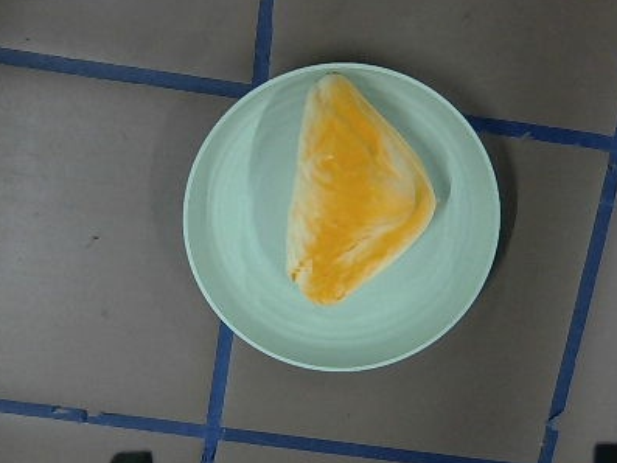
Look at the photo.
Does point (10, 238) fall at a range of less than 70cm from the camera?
Yes.
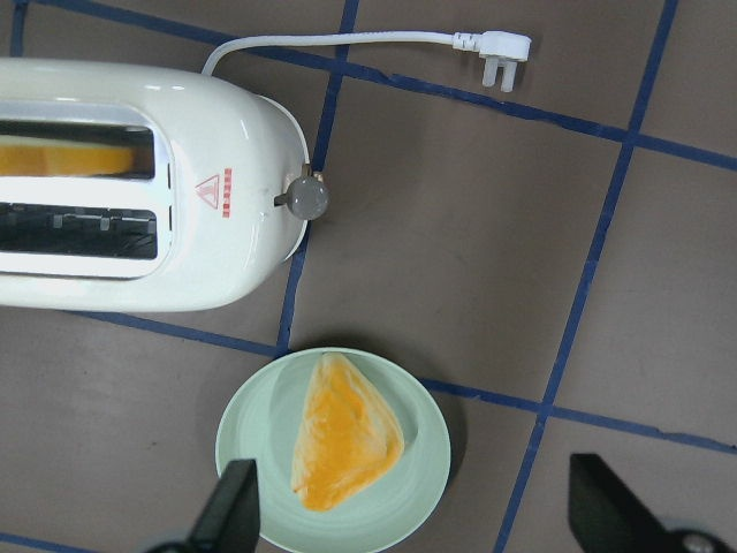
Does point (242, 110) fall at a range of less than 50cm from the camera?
Yes.
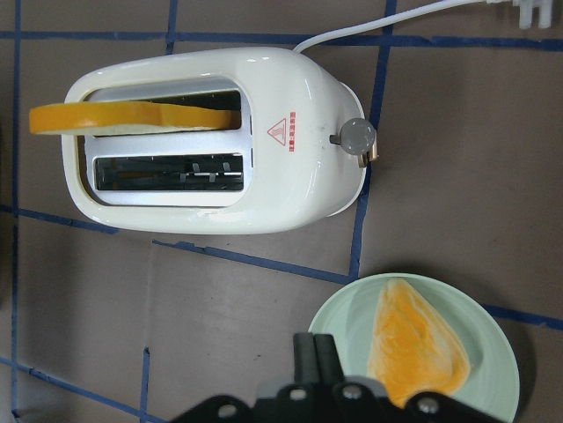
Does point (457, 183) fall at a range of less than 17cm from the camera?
No.
